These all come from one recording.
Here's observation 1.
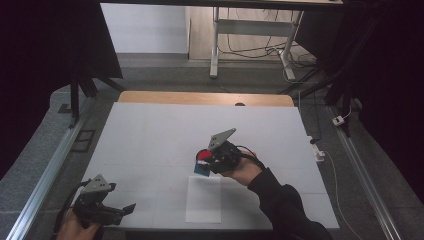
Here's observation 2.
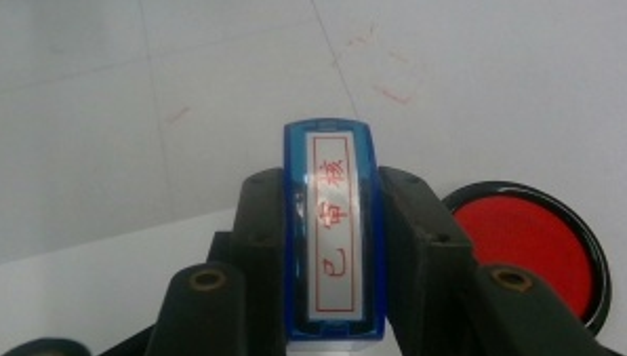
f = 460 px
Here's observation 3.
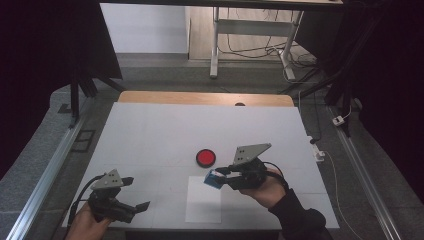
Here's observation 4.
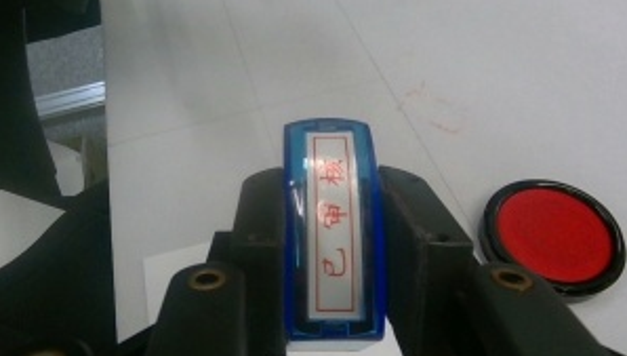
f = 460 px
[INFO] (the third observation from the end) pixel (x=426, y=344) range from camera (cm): 7.9
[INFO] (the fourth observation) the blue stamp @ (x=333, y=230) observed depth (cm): 9.1
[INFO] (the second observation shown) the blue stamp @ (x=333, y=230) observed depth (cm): 8.9
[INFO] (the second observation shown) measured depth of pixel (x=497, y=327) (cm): 6.3
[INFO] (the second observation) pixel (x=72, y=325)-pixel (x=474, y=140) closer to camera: pixel (x=72, y=325)
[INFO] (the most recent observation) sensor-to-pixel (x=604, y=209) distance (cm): 24.8
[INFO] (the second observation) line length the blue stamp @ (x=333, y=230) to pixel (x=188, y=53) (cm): 17.6
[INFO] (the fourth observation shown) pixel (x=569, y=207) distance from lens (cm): 25.2
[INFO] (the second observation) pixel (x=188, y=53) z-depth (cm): 23.3
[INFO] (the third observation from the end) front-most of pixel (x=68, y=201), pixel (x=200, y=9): pixel (x=68, y=201)
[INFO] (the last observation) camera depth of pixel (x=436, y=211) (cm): 8.6
